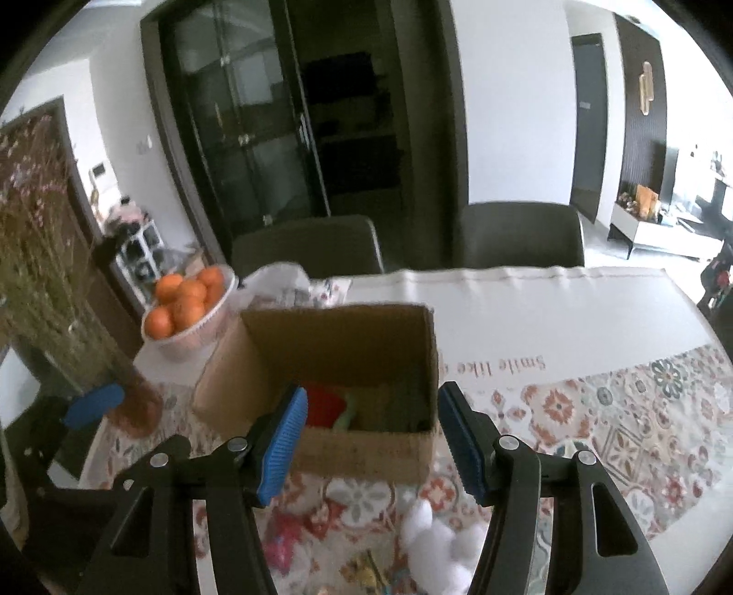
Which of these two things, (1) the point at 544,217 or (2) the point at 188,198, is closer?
(1) the point at 544,217

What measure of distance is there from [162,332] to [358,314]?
406mm

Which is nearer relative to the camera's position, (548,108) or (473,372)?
(473,372)

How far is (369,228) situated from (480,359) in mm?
354

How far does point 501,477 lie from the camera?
6.5 cm

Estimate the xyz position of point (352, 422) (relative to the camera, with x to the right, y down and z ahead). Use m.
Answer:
(-0.024, 0.142, 0.355)

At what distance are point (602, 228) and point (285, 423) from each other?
10.323 ft

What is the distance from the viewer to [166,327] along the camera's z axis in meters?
0.437

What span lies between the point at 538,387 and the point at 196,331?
586mm

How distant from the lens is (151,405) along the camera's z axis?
0.377 m

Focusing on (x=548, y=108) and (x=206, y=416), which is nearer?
(x=206, y=416)

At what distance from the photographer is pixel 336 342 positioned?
337 mm

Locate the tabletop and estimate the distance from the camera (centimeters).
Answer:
(572,311), 44.0 centimeters

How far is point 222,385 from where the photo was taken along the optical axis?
280 millimetres

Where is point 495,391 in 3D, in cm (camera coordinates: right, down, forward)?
(17.6, 10.7, 36.1)

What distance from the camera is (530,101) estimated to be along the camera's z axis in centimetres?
85.2

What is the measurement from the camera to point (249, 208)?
57.85 inches

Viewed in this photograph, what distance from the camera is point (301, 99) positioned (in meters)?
1.037
